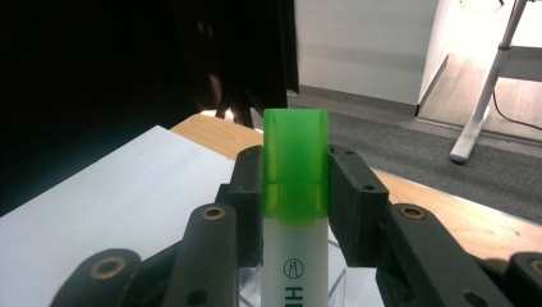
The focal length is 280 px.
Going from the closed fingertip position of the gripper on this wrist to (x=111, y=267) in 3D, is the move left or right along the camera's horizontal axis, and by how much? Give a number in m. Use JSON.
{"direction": "left", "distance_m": 0.041}

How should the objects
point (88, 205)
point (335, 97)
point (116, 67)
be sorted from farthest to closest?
point (335, 97) → point (116, 67) → point (88, 205)

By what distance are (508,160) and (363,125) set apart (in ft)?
2.138

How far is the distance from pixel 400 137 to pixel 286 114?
1.495m

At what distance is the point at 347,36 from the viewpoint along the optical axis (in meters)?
1.499

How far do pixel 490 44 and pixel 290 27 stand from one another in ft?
5.373

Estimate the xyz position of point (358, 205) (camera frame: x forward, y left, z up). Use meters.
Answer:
(0.074, -0.023, -0.014)

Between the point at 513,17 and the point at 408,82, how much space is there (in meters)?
0.461

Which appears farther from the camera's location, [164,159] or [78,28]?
[78,28]

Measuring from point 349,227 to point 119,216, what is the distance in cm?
36.1

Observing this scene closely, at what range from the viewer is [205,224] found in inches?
2.59

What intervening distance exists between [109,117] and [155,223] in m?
0.860

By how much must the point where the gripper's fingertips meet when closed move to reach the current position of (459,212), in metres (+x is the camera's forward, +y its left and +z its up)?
(0.205, -0.209, -0.063)

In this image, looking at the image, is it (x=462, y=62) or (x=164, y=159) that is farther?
(x=462, y=62)

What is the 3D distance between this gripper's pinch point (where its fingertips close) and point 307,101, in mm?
1795

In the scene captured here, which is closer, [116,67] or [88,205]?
[88,205]

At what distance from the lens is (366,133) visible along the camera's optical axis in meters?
1.498

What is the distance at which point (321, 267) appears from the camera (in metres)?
0.094

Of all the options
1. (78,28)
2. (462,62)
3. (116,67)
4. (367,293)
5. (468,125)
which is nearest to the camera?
(367,293)

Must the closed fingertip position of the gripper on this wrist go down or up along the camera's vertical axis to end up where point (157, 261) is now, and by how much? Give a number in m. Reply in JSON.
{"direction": "down", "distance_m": 0.018}

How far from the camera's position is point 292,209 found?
93 mm

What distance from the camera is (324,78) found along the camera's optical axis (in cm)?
175.4

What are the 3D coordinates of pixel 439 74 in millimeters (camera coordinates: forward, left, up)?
(1811, -1106, 512)

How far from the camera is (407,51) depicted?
53.79 inches

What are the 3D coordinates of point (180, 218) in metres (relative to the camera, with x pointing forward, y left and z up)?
(0.342, 0.111, -0.080)

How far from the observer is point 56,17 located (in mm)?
826

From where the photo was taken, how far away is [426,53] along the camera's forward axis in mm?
1318
